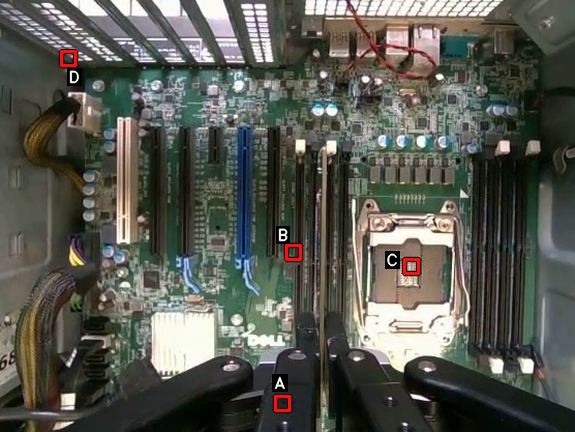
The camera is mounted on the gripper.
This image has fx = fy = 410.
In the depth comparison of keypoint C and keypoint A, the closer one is keypoint A.
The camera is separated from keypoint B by 288 mm.
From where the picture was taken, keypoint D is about 265 mm away.
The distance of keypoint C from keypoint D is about 271 mm.
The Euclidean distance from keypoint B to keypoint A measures 202 mm.
